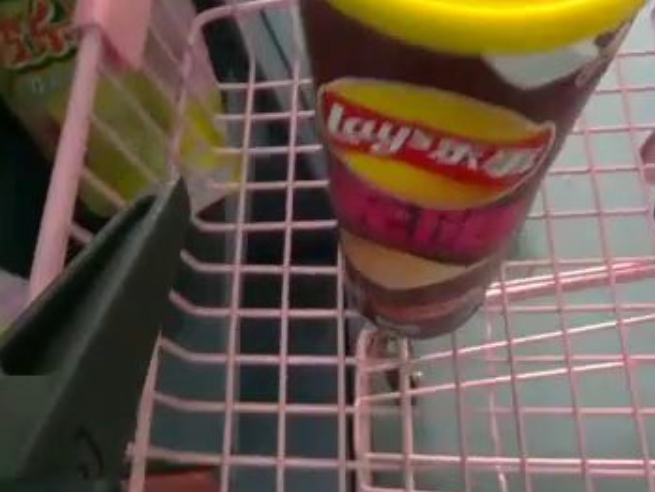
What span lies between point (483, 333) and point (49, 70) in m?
0.664

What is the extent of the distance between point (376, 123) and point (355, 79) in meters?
0.013

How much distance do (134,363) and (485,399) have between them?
772mm

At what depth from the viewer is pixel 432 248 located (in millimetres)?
172

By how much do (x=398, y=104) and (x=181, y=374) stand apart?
1.112 feet

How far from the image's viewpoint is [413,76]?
10.0 centimetres

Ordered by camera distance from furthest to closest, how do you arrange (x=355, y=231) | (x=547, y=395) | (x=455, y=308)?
(x=547, y=395) > (x=455, y=308) > (x=355, y=231)

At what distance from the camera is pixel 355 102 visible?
0.389 feet

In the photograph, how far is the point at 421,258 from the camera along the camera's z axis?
180 millimetres

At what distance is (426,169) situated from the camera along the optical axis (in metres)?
0.133

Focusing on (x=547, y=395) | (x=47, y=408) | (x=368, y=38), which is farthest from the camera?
(x=547, y=395)

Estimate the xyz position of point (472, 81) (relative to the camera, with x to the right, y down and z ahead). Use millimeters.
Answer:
(23, -26, 97)

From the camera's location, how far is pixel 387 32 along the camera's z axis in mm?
91

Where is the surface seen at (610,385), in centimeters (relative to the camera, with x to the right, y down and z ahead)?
(38.3, 18.9, 81.6)

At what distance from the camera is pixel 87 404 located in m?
0.083

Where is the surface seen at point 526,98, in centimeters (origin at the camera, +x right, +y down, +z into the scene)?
(3.4, -2.5, 10.2)

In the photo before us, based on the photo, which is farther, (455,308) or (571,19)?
(455,308)

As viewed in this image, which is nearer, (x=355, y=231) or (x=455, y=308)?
(x=355, y=231)

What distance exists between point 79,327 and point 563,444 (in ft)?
2.629

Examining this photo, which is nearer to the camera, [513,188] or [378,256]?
[513,188]

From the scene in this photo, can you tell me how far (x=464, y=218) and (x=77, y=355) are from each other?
0.099 meters

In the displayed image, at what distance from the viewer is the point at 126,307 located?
96 millimetres

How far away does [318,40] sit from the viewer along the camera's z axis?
0.357 feet
